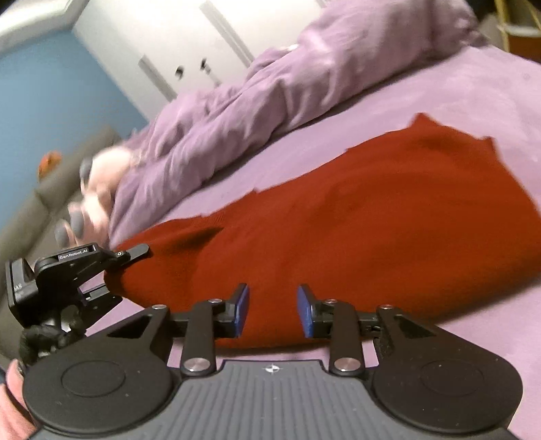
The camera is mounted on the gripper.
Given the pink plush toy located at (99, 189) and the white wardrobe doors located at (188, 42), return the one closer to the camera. Looks like the pink plush toy.
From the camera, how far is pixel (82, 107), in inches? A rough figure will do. Around 67 in.
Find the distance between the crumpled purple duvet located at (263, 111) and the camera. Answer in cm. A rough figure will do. 53 cm.
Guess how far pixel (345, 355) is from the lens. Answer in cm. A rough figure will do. 6 cm from the camera.
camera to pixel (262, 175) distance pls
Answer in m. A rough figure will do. Close to 0.49 m.
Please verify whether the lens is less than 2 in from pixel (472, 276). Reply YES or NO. NO
